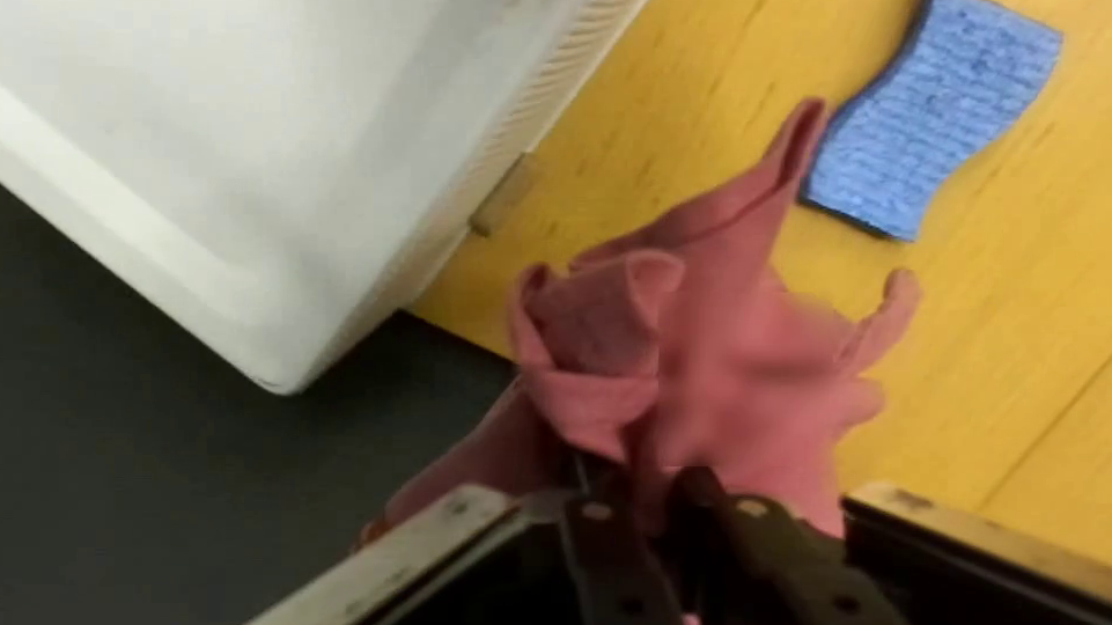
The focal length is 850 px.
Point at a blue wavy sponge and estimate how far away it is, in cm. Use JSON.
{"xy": [936, 112], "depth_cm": 41.9}
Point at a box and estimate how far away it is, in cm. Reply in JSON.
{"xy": [207, 125], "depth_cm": 37.1}
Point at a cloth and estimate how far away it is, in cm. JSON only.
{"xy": [751, 368], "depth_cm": 16.1}
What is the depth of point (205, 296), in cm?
40.5
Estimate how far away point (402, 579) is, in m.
0.110
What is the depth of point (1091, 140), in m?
0.417
